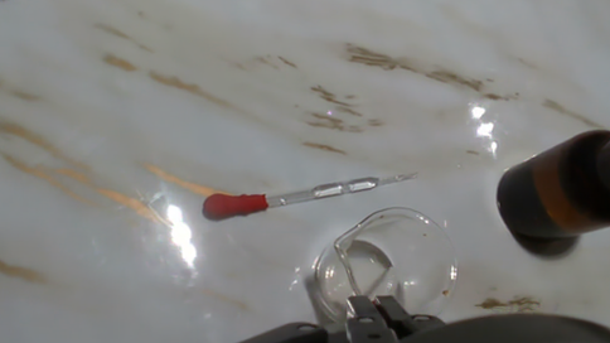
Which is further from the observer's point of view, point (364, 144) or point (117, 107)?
point (364, 144)

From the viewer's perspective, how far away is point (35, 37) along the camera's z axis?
13.52 inches

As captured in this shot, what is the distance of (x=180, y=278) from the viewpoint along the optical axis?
324mm

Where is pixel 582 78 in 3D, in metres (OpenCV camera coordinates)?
(0.207, -0.069, 0.439)

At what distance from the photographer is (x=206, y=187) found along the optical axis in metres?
0.343

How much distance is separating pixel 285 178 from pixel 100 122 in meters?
0.117

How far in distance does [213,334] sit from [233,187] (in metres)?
0.088

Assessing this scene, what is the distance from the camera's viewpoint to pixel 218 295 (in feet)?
1.073

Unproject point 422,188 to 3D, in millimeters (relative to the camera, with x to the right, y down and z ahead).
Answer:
(78, 11, 380)

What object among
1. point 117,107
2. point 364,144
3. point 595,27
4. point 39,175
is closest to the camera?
point 39,175

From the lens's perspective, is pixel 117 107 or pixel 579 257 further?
pixel 579 257

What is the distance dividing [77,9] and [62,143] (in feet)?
0.291

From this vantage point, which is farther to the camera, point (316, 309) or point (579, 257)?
point (579, 257)

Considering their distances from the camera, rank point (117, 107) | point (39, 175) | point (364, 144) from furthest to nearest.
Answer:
point (364, 144), point (117, 107), point (39, 175)

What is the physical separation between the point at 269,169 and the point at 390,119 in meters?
0.093

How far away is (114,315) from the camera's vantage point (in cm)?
31.0

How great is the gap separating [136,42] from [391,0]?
0.182 m

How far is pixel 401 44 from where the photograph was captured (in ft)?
1.338

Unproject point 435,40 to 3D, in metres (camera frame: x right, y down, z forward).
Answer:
(0.093, -0.093, 0.416)

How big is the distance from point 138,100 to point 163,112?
0.056ft

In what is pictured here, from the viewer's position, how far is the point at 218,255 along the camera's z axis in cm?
33.4

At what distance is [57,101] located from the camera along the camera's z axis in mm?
336

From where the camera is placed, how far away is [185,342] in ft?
1.035
